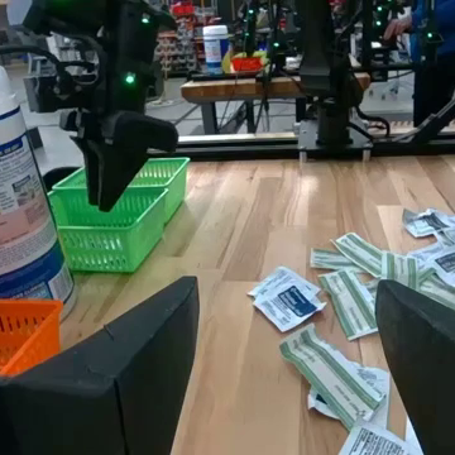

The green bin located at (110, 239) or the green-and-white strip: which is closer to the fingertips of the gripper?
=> green-and-white strip
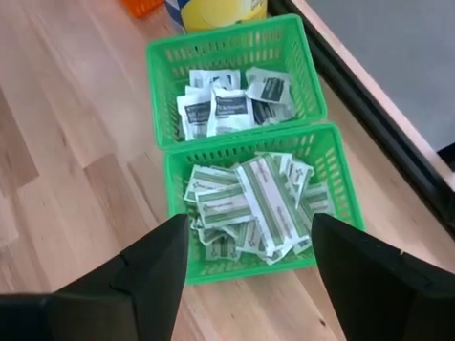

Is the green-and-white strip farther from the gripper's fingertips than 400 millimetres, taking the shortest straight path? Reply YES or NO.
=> NO
